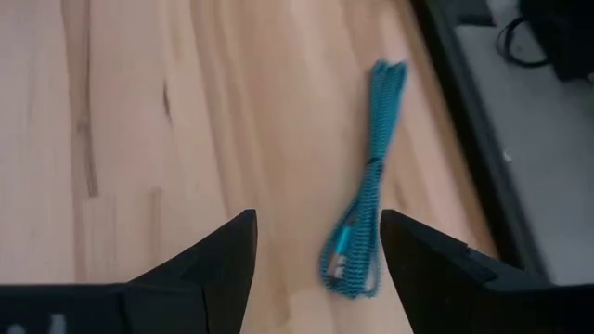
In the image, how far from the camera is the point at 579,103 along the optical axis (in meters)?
1.67

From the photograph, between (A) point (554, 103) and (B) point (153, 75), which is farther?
(A) point (554, 103)

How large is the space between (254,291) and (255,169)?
0.220 ft

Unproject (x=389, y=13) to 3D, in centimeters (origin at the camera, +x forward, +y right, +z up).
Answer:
(24.5, 7.7, 12.8)

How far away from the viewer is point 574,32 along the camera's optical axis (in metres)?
1.49

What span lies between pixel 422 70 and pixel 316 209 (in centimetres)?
14.8

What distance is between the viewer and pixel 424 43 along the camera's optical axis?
0.804 ft

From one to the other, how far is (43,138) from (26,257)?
0.186 ft

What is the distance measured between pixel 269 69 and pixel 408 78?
4.34 inches

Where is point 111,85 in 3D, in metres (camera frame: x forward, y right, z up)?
(0.164, -0.101, 0.046)

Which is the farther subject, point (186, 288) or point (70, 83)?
point (70, 83)

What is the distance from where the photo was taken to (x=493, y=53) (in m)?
1.56

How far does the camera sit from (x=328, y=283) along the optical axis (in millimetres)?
170

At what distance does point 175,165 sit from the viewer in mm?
163

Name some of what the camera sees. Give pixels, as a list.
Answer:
- teal cable (364,223)

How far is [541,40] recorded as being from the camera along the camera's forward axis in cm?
161.8

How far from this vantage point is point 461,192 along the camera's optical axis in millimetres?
217

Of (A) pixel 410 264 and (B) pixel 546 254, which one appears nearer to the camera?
(A) pixel 410 264
